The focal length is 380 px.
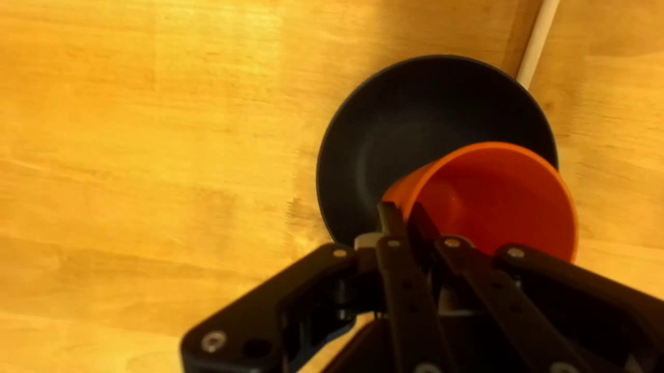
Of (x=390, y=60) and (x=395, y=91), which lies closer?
(x=395, y=91)

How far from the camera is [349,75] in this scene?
1.064ft

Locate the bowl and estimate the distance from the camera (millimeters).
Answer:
[410,130], 327 millimeters

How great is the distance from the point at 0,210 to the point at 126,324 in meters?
0.16

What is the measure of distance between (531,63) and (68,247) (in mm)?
441

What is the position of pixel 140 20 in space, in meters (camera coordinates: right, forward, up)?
(-0.164, 0.324, 0.142)

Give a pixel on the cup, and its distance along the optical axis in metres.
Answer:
[498, 202], 0.207 metres

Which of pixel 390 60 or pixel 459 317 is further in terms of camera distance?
pixel 390 60

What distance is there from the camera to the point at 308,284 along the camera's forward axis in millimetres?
104

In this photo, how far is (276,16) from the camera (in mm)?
319

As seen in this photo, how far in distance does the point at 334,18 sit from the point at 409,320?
290 millimetres

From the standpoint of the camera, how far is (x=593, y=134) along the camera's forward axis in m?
0.33

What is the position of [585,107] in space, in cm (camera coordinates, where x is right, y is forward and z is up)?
(21.3, 32.2, 6.8)

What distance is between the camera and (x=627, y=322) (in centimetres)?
9.4

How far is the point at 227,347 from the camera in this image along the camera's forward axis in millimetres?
83

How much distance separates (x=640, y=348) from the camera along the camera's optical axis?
91 millimetres

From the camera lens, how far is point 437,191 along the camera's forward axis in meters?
0.24

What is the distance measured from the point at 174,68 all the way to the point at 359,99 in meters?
0.17

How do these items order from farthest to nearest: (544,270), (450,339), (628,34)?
1. (628,34)
2. (544,270)
3. (450,339)
